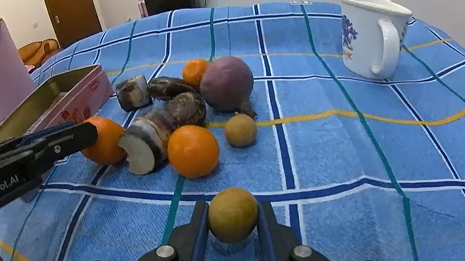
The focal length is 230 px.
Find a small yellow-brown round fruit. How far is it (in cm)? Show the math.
Pixel: (233, 209)
Edge pixels: (233, 187), (233, 243)
Size in the image = 243 - 187 = 56 px
True size ≈ 2.8 cm
Distance from the camera = focal length × true size / size in the image = 230 × 2.8 / 56 = 11.5 cm
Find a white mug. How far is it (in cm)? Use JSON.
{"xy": [373, 23], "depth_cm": 18.9}
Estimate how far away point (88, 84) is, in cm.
24.1
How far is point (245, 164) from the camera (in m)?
0.168
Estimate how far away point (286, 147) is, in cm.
17.3
